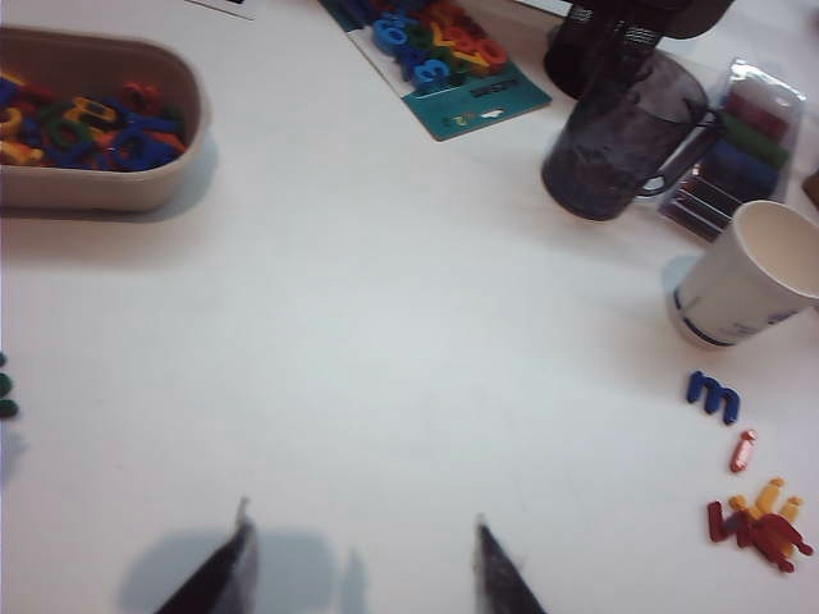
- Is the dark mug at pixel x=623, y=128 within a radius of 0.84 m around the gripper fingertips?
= Yes
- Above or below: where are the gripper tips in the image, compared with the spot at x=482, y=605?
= Above
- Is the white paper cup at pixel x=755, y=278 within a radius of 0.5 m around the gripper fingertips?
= Yes
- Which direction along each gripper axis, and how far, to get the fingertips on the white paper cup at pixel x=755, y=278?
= 0.198 m right; 0.080 m down; 0.236 m forward
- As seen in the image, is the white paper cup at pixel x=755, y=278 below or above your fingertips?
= Above
